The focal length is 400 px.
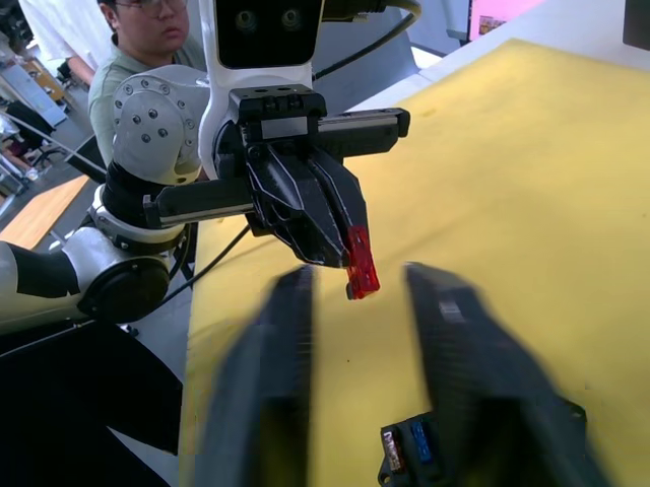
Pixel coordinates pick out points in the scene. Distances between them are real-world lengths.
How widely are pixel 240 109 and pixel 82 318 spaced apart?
26.1 cm

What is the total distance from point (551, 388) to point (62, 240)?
14.06 inches

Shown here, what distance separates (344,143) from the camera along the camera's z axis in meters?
0.175

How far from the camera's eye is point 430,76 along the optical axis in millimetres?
621

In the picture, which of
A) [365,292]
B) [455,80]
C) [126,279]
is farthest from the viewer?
[455,80]

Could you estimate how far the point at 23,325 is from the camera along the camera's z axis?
0.298 metres

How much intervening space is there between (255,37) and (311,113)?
0.119 feet

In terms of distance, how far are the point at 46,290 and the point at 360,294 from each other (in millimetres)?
286

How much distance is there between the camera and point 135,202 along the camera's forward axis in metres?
0.278

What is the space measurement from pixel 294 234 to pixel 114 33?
1.051m

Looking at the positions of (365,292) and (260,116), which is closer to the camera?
(365,292)

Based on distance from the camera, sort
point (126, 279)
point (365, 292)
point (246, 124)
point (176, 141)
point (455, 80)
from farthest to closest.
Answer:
1. point (455, 80)
2. point (126, 279)
3. point (176, 141)
4. point (246, 124)
5. point (365, 292)

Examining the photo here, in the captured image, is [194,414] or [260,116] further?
[194,414]

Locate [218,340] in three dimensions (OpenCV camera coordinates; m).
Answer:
(-0.101, 0.094, 0.377)

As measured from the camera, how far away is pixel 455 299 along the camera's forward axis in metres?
0.077

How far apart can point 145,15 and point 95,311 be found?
0.818 meters

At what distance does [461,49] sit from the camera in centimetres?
64.4

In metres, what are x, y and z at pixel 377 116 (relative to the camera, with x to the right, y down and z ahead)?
(0.024, -0.058, 0.182)

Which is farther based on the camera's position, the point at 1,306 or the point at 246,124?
the point at 1,306

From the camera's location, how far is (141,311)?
32.2 cm

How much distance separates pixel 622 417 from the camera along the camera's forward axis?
0.652ft

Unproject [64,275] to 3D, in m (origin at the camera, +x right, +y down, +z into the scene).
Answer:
(-0.196, 0.025, 0.296)

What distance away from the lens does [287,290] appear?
0.278ft
